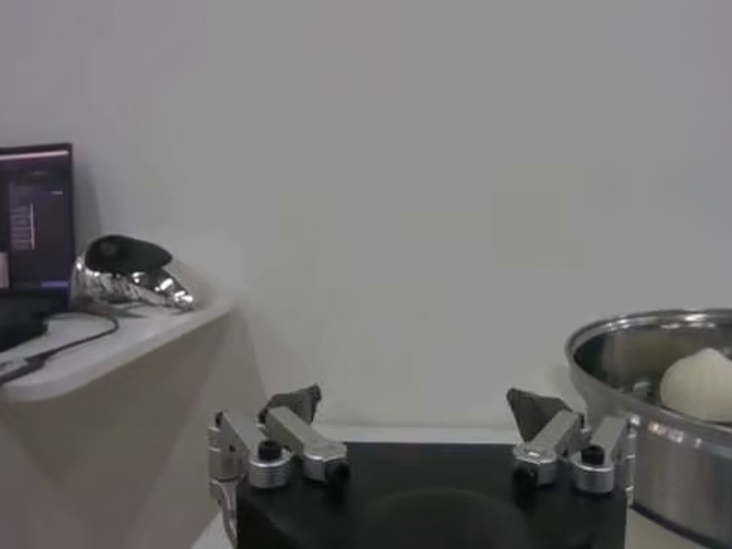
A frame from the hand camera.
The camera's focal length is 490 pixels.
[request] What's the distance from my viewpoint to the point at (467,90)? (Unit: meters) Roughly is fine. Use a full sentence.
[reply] In camera coordinates, the point at (467,90) has a depth of 0.67 m.
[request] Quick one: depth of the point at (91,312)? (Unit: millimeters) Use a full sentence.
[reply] The camera is separated from the point at (91,312) by 759 mm.
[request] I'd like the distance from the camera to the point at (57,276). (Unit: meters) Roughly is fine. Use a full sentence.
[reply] Seen from the camera, the point at (57,276) lies at a depth of 0.83 m.
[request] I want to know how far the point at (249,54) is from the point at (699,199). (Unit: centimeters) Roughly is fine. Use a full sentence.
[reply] distance from the point at (249,54) to the point at (699,199) is roughly 67 cm
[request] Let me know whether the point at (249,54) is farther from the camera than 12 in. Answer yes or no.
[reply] yes
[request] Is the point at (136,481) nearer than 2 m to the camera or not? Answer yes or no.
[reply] yes
